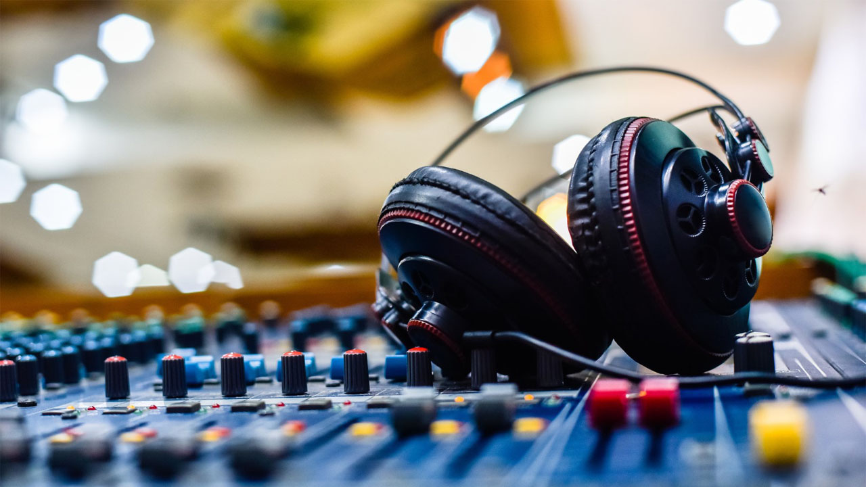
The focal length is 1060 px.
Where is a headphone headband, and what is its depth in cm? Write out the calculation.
Pixel: (576, 76)
Endpoints: (430, 165), (726, 97)
Size in the image = √((726 − 430)² + (165 − 97)²) = 304 px
Actual size ≈ 14.4 cm
Depth = focal length × actual size / size in the image = 1060 × 14.4 / 304 = 50.2 cm
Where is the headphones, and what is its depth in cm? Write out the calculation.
Pixel: (616, 261)
Endpoints: (377, 289), (768, 216)
Size in the image = √((768 − 377)² + (289 − 216)²) = 398 px
Actual size ≈ 15.4 cm
Depth = focal length × actual size / size in the image = 1060 × 15.4 / 398 = 41.0 cm
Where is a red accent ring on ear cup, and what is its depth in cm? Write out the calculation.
Pixel: (630, 215)
Endpoints: (628, 123), (672, 322)
Size in the image = √((672 − 628)² + (322 − 123)²) = 204 px
Actual size ≈ 7.6 cm
Depth = focal length × actual size / size in the image = 1060 × 7.6 / 204 = 39.5 cm
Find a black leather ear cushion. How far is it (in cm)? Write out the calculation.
Pixel: (622, 266)
Endpoints: (584, 148), (667, 372)
Size in the image = √((667 − 584)² + (372 − 148)²) = 239 px
Actual size ≈ 9.1 cm
Depth = focal length × actual size / size in the image = 1060 × 9.1 / 239 = 40.4 cm
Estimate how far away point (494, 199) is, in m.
0.41
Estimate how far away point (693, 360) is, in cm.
41.7
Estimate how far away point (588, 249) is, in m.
0.40
